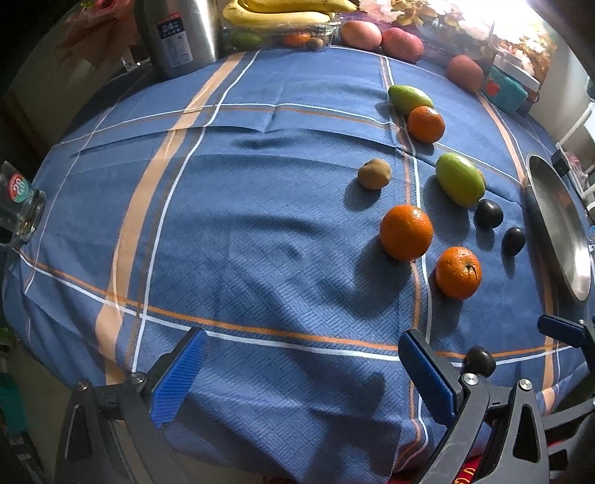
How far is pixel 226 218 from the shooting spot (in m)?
0.153

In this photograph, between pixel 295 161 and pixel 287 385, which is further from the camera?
pixel 295 161

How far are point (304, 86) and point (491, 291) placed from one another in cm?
27.8

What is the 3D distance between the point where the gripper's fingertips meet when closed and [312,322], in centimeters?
0.8

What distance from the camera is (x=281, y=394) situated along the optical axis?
0.120 meters

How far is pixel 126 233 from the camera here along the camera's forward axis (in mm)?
149

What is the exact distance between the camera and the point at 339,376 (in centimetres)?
12.2

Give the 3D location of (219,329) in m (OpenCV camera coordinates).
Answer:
(-0.051, 0.042, 0.132)

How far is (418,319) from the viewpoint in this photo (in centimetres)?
13.4

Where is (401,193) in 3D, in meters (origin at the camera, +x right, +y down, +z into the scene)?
(0.081, -0.055, 0.165)

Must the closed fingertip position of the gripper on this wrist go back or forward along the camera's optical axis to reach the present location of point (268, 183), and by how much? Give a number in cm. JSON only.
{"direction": "forward", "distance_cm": 3.2}

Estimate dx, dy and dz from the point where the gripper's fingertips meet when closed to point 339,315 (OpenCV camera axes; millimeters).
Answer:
(24, -2, 6)

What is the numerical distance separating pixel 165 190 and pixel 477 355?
27.4 cm

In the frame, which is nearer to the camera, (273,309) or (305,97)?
(273,309)

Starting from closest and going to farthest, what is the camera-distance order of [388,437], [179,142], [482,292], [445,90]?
[388,437]
[482,292]
[179,142]
[445,90]

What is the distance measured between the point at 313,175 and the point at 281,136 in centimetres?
5.1

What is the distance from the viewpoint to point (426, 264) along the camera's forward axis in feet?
0.486

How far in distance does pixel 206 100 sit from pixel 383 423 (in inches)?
13.21

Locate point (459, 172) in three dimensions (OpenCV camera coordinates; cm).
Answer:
(12.6, -7.1, 14.0)

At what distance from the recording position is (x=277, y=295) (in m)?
0.137

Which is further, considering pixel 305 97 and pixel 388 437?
pixel 305 97

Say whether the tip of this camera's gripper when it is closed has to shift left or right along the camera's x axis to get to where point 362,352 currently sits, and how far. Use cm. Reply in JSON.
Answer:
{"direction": "right", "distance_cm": 3.7}

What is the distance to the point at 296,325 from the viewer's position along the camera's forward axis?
132 millimetres

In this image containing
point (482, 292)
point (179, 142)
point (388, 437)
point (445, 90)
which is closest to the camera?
point (388, 437)

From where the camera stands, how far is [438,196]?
0.166m

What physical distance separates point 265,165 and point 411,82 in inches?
10.59

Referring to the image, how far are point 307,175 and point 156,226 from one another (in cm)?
12.5
